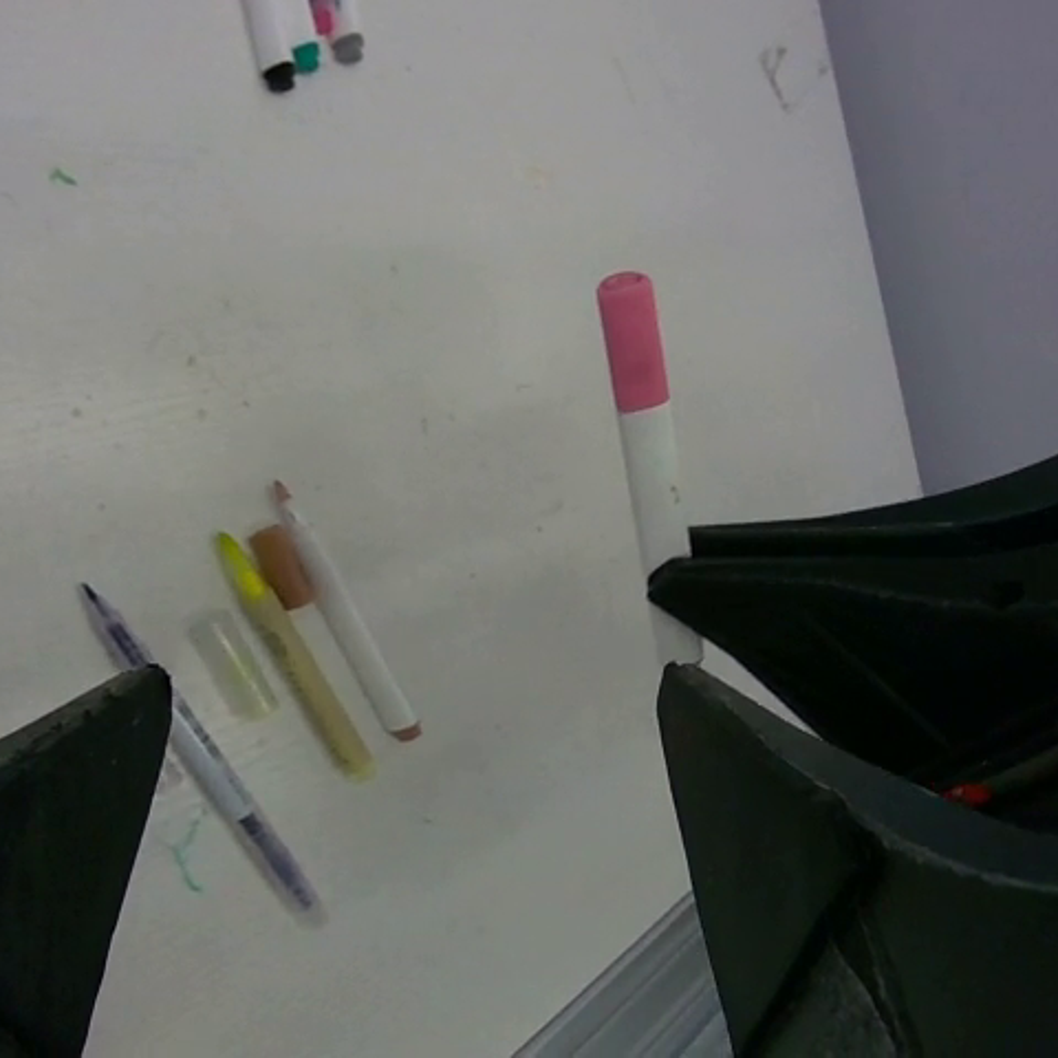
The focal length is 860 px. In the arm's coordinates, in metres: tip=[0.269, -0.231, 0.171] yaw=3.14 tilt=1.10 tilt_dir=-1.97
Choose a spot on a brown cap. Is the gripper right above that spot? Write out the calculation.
Brown cap: pixel (285, 565)
Going straight down, the gripper lands at: (130, 660)
Offset right in the image ≈ 0.051 m
Offset up in the image ≈ 0.033 m
Image right, in the arm's axes = (cos(yaw), sin(yaw)) = (cos(3.14), sin(3.14)) = (-1.000, 0.002)
Image up, in the arm's axes = (-sin(yaw), cos(yaw)) = (-0.002, -1.000)
Move = offset right × image right + offset up × image up = 0.051 × (-1.000, 0.002) + 0.033 × (-0.002, -1.000) = (-0.051, -0.033) m
New position = tip + move = (0.269, -0.231) + (-0.051, -0.033) = (0.218, -0.264) m
Distance to move = √((-0.051)² + (-0.033)²) = 0.061 m
Lined up (within 0.02 m)? 0.061 ≥ 0.02, so no
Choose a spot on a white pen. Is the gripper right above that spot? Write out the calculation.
White pen: pixel (351, 629)
Going straight down, the gripper lands at: (130, 660)
Offset right in the image ≈ 0.079 m
Offset up in the image ≈ 0.010 m
Image right, in the arm's axes = (cos(yaw), sin(yaw)) = (cos(3.14), sin(3.14)) = (-1.000, 0.002)
Image up, in the arm's axes = (-sin(yaw), cos(yaw)) = (-0.002, -1.000)
Move = offset right × image right + offset up × image up = 0.079 × (-1.000, 0.002) + 0.010 × (-0.002, -1.000) = (-0.079, -0.010) m
New position = tip + move = (0.269, -0.231) + (-0.079, -0.010) = (0.190, -0.241) m
Distance to move = √((-0.079)² + (-0.010)²) = 0.080 m
Lined up (within 0.02 m)? 0.080 ≥ 0.02, so no
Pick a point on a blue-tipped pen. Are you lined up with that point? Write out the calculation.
Blue-tipped pen: pixel (197, 761)
Going straight down, the gripper lands at: (130, 660)
Offset right in the image ≈ 0.023 m
Offset up in the image ≈ -0.034 m
Image right, in the arm's axes = (cos(yaw), sin(yaw)) = (cos(3.14), sin(3.14)) = (-1.000, 0.002)
Image up, in the arm's axes = (-sin(yaw), cos(yaw)) = (-0.002, -1.000)
Move = offset right × image right + offset up × image up = 0.023 × (-1.000, 0.002) + (-0.034) × (-0.002, -1.000) = (-0.023, 0.034) m
New position = tip + move = (0.269, -0.231) + (-0.023, 0.034) = (0.246, -0.197) m
Distance to move = √((-0.023)² + 0.034²) = 0.041 m
Lined up (within 0.02 m)? 0.041 ≥ 0.02, so no
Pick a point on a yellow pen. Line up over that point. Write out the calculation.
Yellow pen: pixel (294, 664)
Going straight down, the gripper lands at: (130, 660)
Offset right in the image ≈ 0.056 m
Offset up in the image ≈ -0.002 m
Image right, in the arm's axes = (cos(yaw), sin(yaw)) = (cos(3.14), sin(3.14)) = (-1.000, 0.002)
Image up, in the arm's axes = (-sin(yaw), cos(yaw)) = (-0.002, -1.000)
Move = offset right × image right + offset up × image up = 0.056 × (-1.000, 0.002) + (-0.002) × (-0.002, -1.000) = (-0.056, 0.002) m
New position = tip + move = (0.269, -0.231) + (-0.056, 0.002) = (0.213, -0.229) m
Distance to move = √((-0.056)² + 0.002²) = 0.056 m
Lined up already (within 0.02 m)? 0.056 ≥ 0.02, so no
